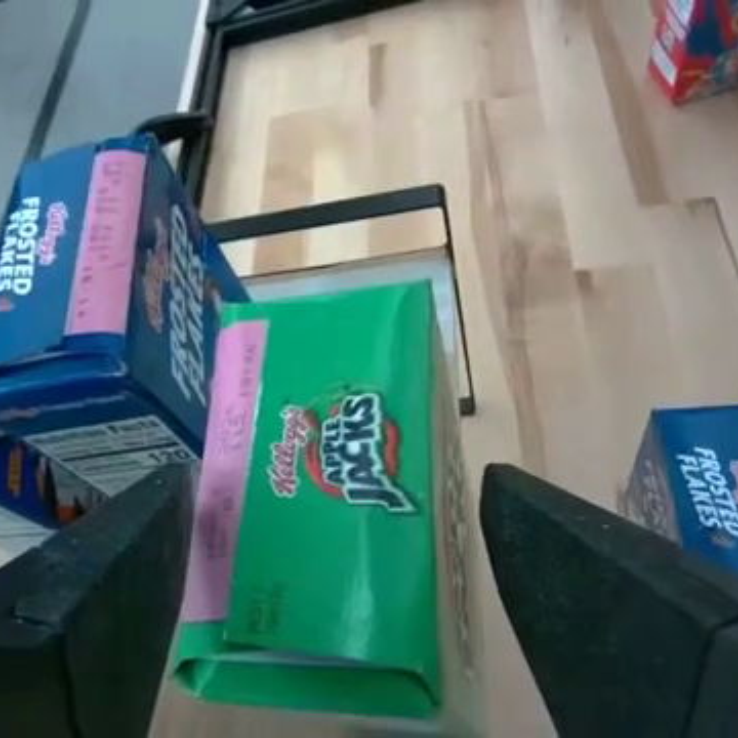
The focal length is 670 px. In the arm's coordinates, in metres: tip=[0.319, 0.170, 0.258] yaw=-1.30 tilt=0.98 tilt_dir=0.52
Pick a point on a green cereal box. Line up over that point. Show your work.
Green cereal box: pixel (339, 411)
Spot straight below the gripper: (339, 491)
Error right in the image ≈ 0.003 m
Error up in the image ≈ 0.008 m
Image right, in the arm's axes = (cos(yaw), sin(yaw)) = (cos(-1.30), sin(-1.30)) = (0.267, -0.964)
Image up, in the arm's axes = (-sin(yaw), cos(yaw)) = (0.964, 0.267)
Move = error right × image right + error up × image up = 0.003 × (0.267, -0.964) + 0.008 × (0.964, 0.267) = (0.009, -0.001) m
Target = tip + move = (0.319, 0.170) + (0.009, -0.001) = (0.328, 0.169) m
Distance to move = √(0.009² + (-0.001)²) = 0.009 m
Already lined up (within 0.02 m)? 0.009 < 0.02, so yes
